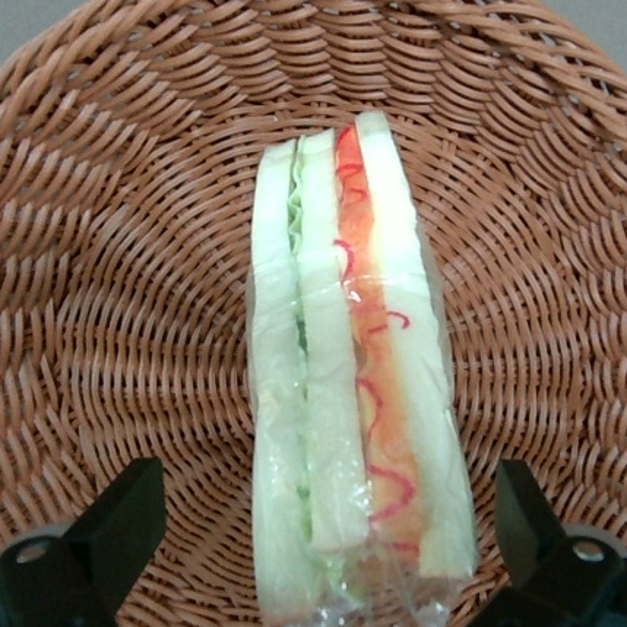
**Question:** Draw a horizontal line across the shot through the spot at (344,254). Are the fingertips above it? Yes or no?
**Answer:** No.

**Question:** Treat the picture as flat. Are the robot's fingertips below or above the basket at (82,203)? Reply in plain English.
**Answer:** In the picture, the robot's fingertips are below the basket at (82,203).

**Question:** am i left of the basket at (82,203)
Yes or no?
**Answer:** No

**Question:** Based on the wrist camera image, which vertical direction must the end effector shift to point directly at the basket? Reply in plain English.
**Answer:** In the gripper's camera frame, the direction toward the basket is up.

